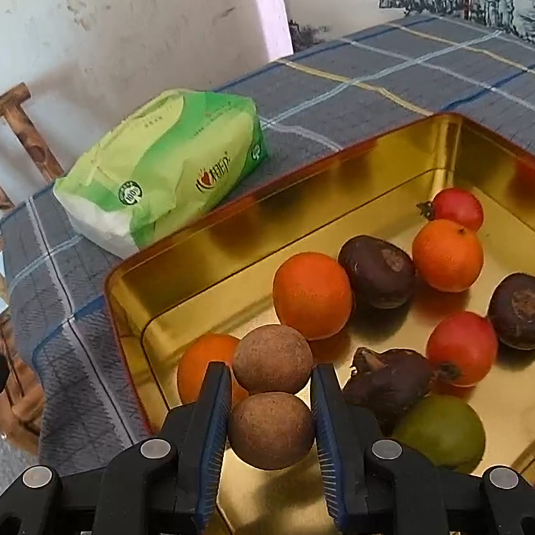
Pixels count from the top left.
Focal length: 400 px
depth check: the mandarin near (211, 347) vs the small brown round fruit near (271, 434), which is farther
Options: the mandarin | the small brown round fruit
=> the mandarin
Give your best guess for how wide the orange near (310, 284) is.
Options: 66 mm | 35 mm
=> 35 mm
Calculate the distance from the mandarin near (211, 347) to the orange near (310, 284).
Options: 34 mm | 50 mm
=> 50 mm
